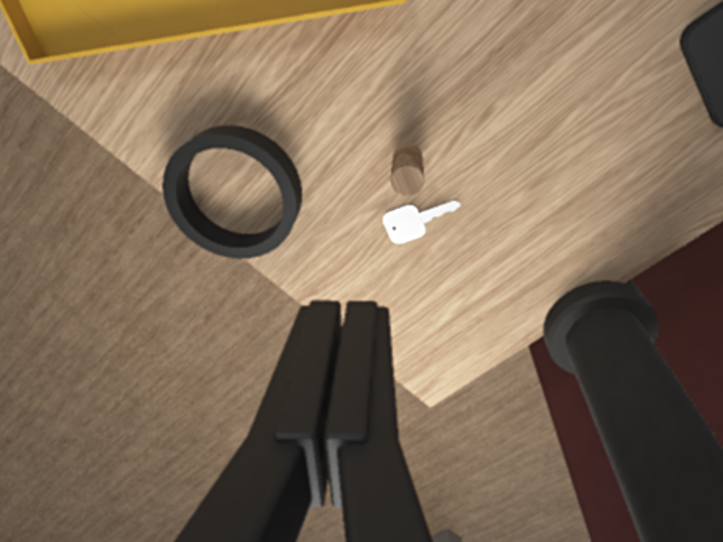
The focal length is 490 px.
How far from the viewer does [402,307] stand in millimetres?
422

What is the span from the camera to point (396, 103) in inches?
13.23

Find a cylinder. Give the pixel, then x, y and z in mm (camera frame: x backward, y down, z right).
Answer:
[407,170], at (-311, -64, 30)

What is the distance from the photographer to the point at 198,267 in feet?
4.71

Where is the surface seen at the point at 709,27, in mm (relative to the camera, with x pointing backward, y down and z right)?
(-288, -148, 212)

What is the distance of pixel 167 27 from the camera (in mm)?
323

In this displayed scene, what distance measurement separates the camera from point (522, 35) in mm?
307

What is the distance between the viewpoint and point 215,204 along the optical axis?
15.25 inches

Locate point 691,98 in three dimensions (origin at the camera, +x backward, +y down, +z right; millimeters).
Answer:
(-316, -115, 220)

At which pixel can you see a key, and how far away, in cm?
(413, 220), 37.6 cm

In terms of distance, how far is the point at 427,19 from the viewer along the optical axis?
0.31m

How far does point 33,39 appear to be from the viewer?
1.086ft
